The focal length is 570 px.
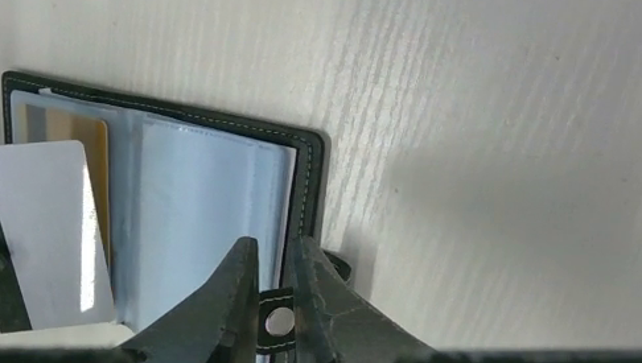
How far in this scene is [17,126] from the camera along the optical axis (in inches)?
9.47

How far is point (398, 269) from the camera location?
0.190 meters

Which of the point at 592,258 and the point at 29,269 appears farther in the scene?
the point at 29,269

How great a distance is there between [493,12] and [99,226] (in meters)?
0.163

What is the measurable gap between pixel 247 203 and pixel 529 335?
0.101m

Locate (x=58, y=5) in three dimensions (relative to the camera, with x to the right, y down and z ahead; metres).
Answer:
(-0.108, -0.073, 0.228)

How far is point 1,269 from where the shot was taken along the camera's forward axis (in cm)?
21.2

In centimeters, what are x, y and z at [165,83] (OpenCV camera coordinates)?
(-5.9, -3.7, 21.4)

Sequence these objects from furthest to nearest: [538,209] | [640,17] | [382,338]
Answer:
[538,209], [640,17], [382,338]

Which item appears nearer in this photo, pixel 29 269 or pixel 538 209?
pixel 538 209

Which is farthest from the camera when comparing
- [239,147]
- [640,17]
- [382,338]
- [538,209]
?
[239,147]

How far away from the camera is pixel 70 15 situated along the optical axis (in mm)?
227

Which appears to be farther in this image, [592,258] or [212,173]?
[212,173]

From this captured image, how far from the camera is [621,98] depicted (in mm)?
152

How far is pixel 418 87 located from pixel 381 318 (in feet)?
0.321

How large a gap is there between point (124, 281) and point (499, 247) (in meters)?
0.149

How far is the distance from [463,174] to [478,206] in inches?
0.42

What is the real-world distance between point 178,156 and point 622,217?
0.473 ft

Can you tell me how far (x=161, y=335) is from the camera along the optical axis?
82 millimetres

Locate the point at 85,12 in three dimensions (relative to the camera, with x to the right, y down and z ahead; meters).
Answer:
(-0.095, -0.068, 0.223)

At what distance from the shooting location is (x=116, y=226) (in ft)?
0.737

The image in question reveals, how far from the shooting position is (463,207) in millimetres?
176

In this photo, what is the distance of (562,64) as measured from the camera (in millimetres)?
156
